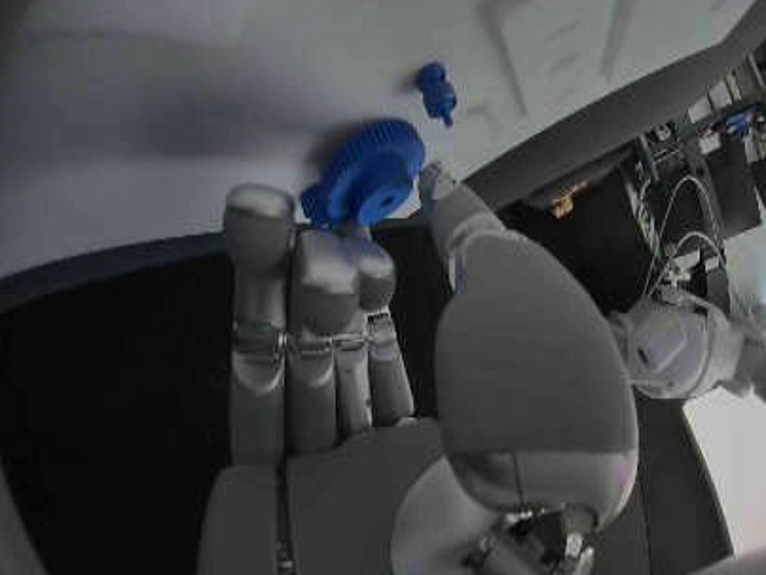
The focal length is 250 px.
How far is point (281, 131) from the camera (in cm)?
9.2
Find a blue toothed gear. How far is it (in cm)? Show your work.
Position in the image: (374, 171)
Edge pixels: (314, 222), (417, 136)
Size in the image = sqrt((417 - 314)^2 + (222 - 136)^2) = 134 px
Real size ≈ 7.3 cm
Distance from the camera = focal length * real size / size in the image = 250 * 7.3 / 134 = 13.6 cm
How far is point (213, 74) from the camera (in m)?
0.053
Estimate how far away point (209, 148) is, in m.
0.076
